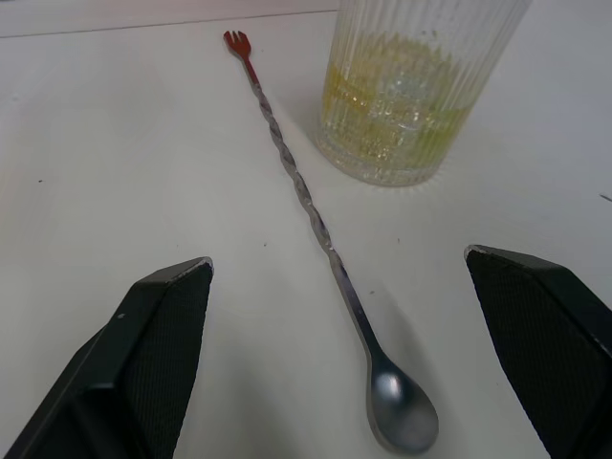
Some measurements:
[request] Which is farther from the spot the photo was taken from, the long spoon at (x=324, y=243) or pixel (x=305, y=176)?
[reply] Probably pixel (x=305, y=176).
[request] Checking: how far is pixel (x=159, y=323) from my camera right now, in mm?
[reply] About 69 mm from the camera.
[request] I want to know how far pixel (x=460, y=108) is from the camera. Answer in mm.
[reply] 161 mm.
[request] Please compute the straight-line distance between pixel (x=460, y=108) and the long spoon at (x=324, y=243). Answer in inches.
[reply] Just about 3 in.
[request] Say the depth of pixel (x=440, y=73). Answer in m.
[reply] Approximately 0.14 m.
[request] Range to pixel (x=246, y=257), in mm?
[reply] 150 mm or so.
